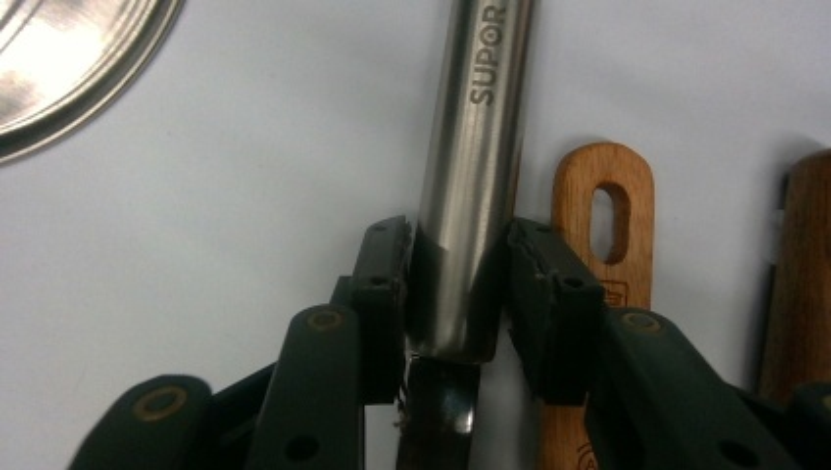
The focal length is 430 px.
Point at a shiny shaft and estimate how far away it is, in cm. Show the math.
Location: (459, 253)
Endpoints: (425, 173), (515, 183)
Apparent span = √((515 − 425)² + (183 − 173)²) = 91 px
True span ≈ 1.9 cm
Distance from the camera = focal length × true span ÷ apparent span = 430 × 1.9 ÷ 91 = 9.0 cm
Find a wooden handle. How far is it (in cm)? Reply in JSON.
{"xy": [604, 167], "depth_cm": 10.5}
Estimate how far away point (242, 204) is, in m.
0.113
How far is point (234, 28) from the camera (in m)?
0.115
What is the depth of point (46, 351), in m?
0.112
